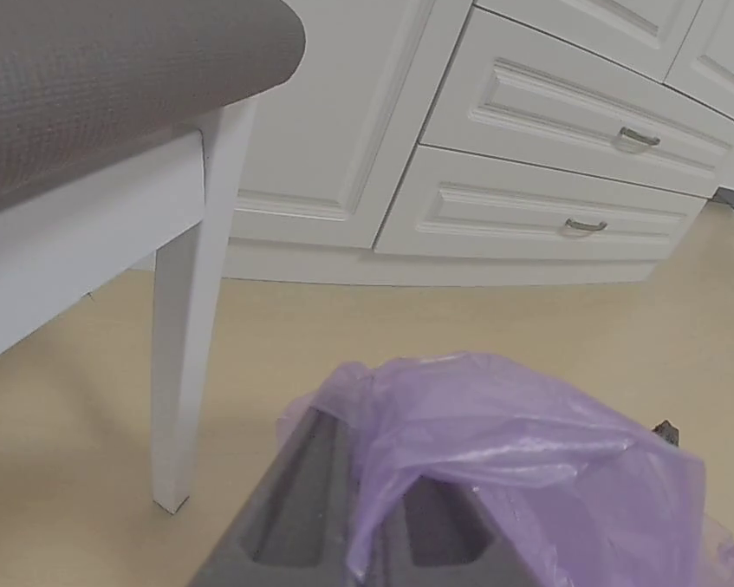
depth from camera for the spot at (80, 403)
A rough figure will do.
43 cm.
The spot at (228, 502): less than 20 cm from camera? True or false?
False.
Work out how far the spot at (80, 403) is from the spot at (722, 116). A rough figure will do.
111 cm.
